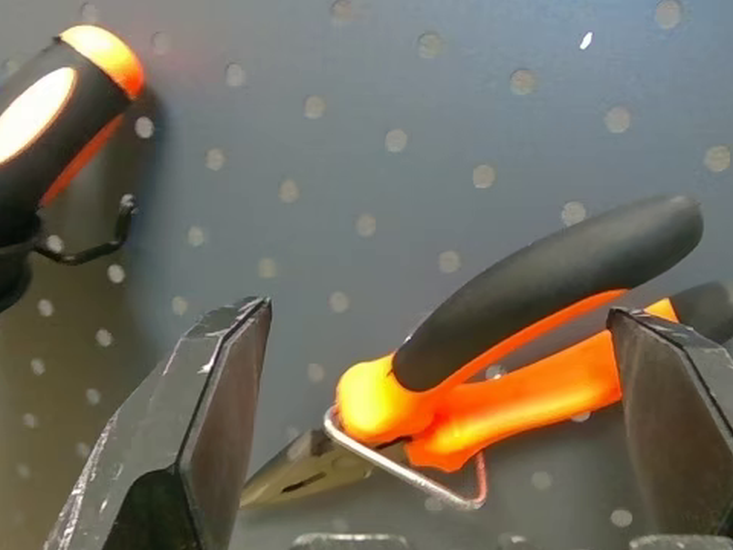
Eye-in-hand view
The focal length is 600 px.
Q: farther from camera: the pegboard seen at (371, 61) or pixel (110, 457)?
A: the pegboard seen at (371, 61)
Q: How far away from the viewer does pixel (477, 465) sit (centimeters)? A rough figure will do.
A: 17 centimeters
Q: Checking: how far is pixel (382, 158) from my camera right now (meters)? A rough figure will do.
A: 0.16 meters
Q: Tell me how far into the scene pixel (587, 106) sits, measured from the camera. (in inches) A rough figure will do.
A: 6 inches
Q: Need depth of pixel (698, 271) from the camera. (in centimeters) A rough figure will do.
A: 14 centimeters
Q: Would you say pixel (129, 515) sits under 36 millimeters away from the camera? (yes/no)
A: no
